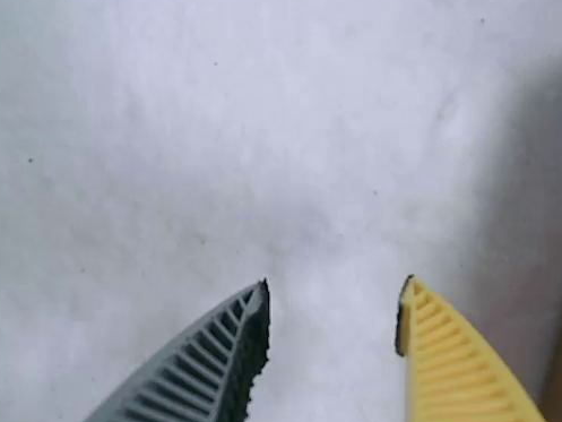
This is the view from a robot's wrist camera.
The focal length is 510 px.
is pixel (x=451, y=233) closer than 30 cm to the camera Yep
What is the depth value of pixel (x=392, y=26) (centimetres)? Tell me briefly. Somewhere near 15.4 cm.
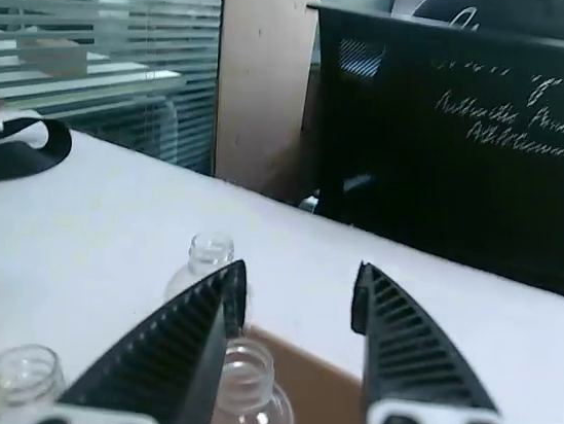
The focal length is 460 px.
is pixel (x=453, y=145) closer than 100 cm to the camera Yep
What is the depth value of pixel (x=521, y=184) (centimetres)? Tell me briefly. Somewhere near 55.9 cm.
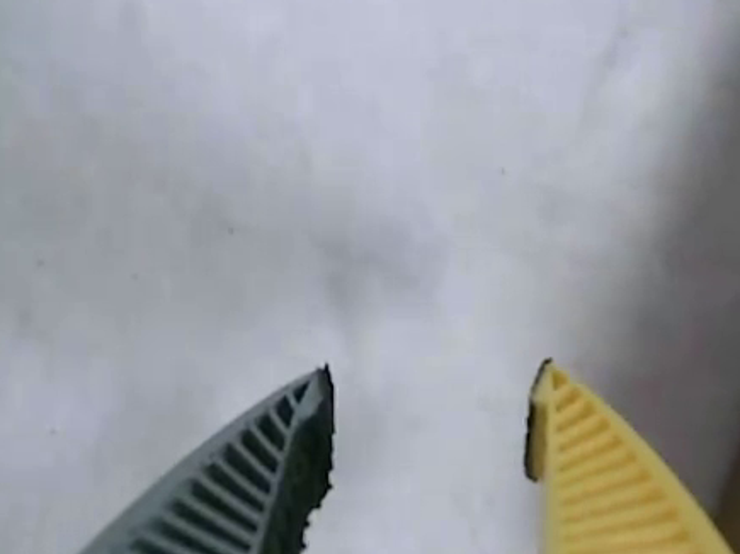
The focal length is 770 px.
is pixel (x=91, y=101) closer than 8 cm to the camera Nope
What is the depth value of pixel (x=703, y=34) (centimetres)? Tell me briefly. Somewhere near 14.6 cm.
